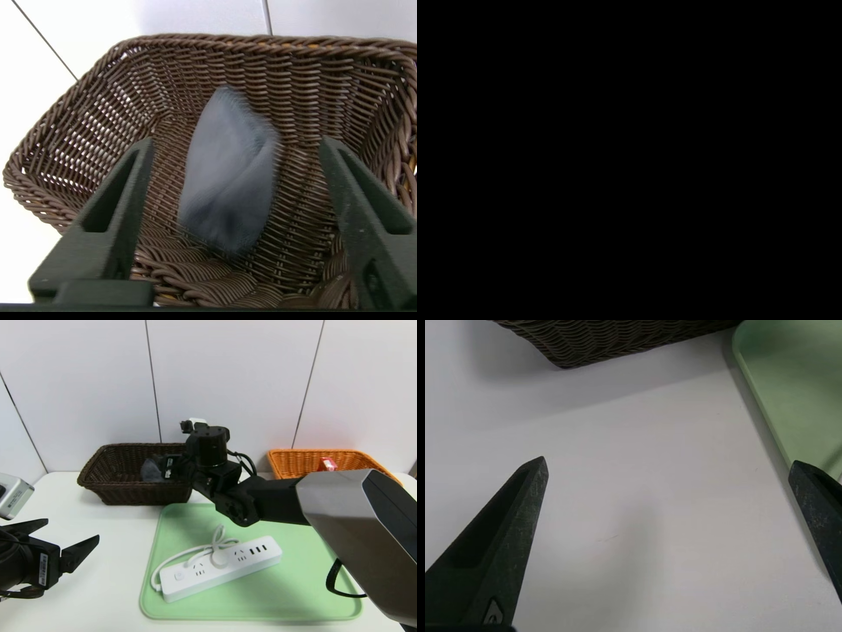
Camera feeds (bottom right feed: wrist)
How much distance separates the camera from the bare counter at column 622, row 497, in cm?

26.4 cm.

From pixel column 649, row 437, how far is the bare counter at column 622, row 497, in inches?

2.3 in.

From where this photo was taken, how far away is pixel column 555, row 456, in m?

0.288 m.

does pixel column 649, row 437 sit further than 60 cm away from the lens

No.

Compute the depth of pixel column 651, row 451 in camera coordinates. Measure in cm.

27.8 cm.

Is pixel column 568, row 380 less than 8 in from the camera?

No.

